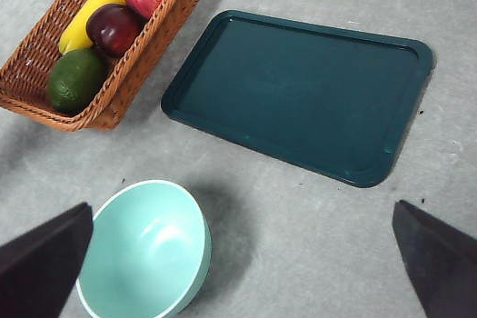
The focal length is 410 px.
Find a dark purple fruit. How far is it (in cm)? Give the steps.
Location: (113, 28)
Endpoints: (97, 48), (128, 7)
Size in pixels = √((128 − 97)² + (48 − 7)²) = 51 px
Actual size ≈ 6.4 cm
Depth = focal length × actual size ÷ size in pixels = 410 × 6.4 ÷ 51 = 51.5 cm
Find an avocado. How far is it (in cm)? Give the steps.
Location: (75, 80)
Endpoints: (54, 106), (94, 53)
Size in pixels = √((94 − 54)² + (106 − 53)²) = 66 px
Actual size ≈ 7.8 cm
Depth = focal length × actual size ÷ size in pixels = 410 × 7.8 ÷ 66 = 48.5 cm
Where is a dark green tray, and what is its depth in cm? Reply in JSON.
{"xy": [298, 94], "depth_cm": 42.8}
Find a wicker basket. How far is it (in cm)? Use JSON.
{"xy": [142, 58], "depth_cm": 48.6}
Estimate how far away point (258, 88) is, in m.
0.449
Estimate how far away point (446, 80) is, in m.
0.385
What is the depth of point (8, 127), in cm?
56.3
